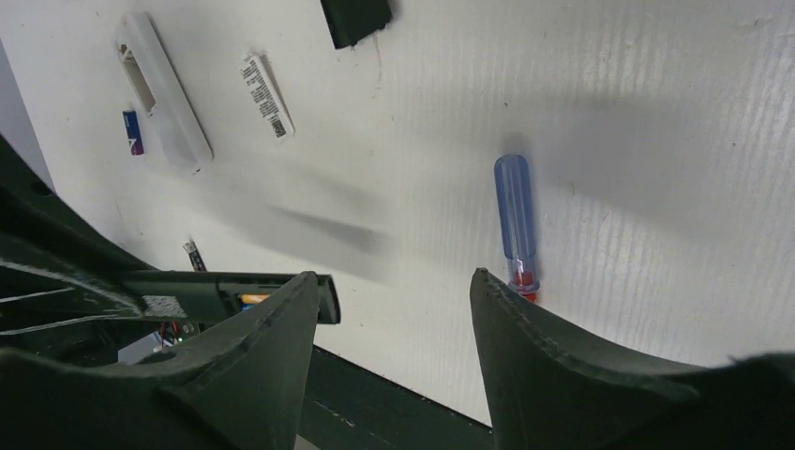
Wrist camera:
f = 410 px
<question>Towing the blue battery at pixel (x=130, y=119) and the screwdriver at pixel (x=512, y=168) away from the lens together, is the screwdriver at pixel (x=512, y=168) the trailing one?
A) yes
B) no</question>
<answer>A)</answer>
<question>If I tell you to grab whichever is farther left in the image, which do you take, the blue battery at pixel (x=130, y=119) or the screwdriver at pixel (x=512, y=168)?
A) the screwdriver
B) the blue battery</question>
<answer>B)</answer>
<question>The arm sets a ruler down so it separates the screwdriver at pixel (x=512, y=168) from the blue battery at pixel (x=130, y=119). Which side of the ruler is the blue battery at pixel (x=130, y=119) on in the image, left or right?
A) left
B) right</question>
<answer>A)</answer>
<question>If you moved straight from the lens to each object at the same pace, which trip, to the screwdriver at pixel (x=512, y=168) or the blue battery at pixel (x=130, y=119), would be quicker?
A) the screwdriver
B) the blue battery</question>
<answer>A)</answer>
